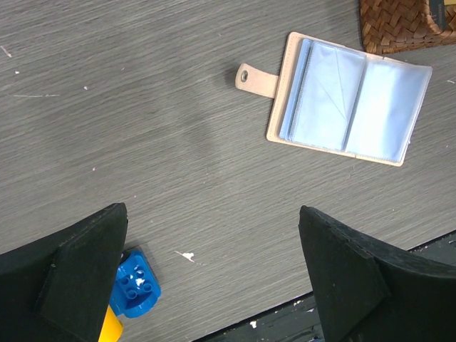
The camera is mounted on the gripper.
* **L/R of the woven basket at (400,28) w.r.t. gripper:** right
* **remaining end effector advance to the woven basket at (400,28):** 6.7 inches
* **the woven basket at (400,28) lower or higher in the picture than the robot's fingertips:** higher
